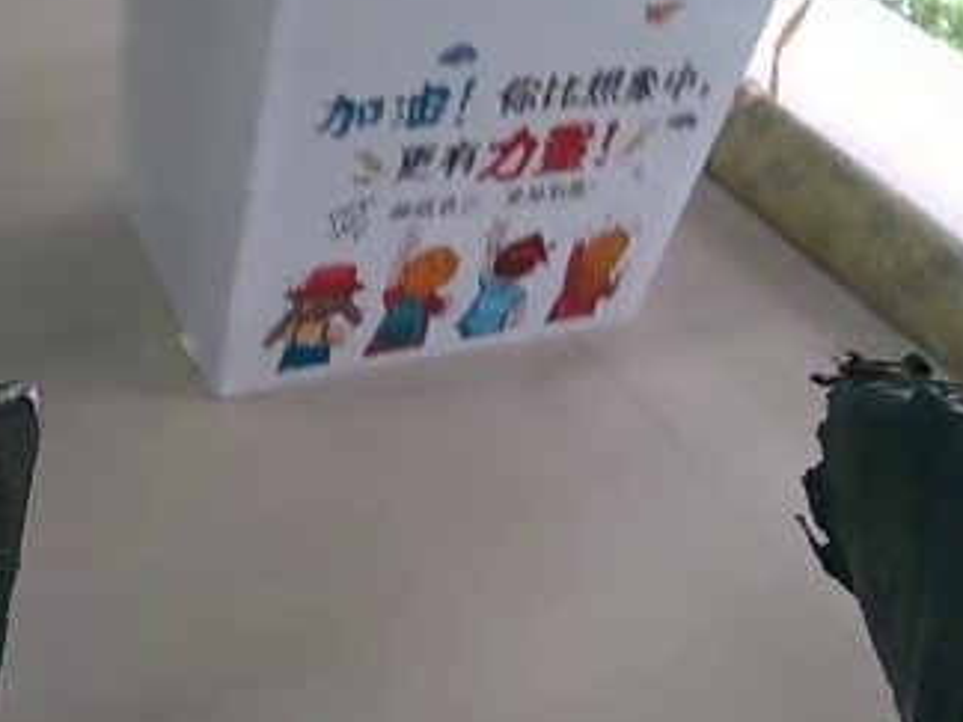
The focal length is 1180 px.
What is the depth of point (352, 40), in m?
0.285
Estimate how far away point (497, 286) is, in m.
0.355
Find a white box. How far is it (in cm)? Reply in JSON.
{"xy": [420, 63], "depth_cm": 29.5}
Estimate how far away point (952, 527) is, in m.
0.081
